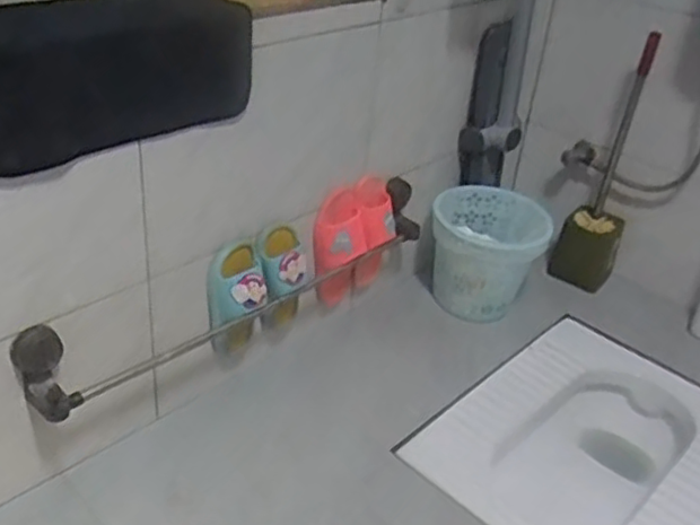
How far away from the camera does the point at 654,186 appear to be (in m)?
1.499

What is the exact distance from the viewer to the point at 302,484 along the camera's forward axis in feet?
3.566

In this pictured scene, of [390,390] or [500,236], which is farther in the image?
[500,236]

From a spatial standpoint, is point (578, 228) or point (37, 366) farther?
point (578, 228)

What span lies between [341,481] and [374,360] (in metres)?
0.297

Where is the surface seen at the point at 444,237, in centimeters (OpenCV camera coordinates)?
(18.3, -4.9, 142.3)

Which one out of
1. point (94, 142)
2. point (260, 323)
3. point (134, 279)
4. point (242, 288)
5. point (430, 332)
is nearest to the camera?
point (94, 142)

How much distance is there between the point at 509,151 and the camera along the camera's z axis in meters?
1.516

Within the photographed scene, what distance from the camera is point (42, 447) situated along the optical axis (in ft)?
3.224

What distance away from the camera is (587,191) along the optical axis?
162.6 centimetres

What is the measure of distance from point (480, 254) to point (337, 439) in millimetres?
447

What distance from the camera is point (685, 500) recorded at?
115.9 centimetres

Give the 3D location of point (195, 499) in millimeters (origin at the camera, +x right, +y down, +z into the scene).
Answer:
(-220, 337, 1033)

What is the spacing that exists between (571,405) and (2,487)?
967 millimetres

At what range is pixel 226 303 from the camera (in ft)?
3.605

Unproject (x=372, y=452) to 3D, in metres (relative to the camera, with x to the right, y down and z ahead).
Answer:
(0.035, 0.303, 1.172)

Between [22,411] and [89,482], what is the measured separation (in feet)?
0.497

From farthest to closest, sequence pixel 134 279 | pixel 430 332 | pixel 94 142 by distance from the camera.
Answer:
pixel 430 332 > pixel 134 279 > pixel 94 142

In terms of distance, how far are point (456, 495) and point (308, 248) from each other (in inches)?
17.70

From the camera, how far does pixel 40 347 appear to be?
2.968ft

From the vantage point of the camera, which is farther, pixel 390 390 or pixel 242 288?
pixel 390 390

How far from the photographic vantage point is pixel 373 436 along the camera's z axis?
1.253 meters

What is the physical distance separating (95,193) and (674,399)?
1.080 m
